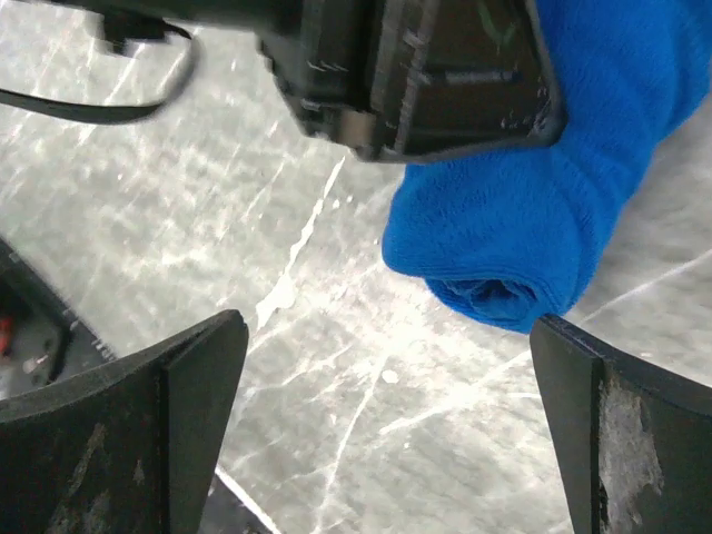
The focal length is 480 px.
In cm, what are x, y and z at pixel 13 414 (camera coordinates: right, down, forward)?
(-5.0, 2.2, 7.6)

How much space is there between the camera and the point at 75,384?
9.6cm

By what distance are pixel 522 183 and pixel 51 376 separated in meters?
0.40

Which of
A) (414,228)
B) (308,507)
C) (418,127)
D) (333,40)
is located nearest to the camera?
(333,40)

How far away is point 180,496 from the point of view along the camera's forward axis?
11.1 centimetres

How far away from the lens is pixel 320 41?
0.361 ft

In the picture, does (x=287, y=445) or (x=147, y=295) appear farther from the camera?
(x=147, y=295)

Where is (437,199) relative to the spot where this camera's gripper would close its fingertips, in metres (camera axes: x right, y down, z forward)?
(0.018, -0.041, 0.016)

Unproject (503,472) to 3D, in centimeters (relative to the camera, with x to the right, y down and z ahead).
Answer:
(7.2, 10.0, 22.9)

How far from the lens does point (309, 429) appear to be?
0.946 feet

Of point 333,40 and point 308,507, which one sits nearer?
point 333,40

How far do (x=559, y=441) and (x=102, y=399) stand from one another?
10.1 centimetres

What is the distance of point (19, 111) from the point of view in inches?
15.77

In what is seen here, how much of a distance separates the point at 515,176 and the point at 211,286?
0.22 m

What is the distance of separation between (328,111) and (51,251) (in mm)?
366

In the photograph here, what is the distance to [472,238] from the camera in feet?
0.52

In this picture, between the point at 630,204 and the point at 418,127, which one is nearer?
the point at 418,127

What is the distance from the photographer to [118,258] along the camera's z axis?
1.181ft

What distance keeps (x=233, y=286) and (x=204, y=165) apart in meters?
0.08

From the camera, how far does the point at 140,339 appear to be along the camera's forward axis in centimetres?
35.8

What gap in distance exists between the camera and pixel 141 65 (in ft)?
1.06

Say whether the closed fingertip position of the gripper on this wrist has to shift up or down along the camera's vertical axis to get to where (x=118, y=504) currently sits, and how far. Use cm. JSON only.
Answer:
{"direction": "down", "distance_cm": 2.3}

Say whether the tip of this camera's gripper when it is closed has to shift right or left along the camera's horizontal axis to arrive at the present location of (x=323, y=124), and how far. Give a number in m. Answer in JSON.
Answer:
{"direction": "left", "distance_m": 0.018}

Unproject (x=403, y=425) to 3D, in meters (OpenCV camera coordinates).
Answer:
(0.026, 0.084, 0.255)

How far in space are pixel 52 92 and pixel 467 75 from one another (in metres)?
0.36

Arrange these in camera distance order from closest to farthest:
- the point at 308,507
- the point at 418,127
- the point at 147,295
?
the point at 418,127
the point at 308,507
the point at 147,295

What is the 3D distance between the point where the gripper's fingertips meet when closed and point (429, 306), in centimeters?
9.4
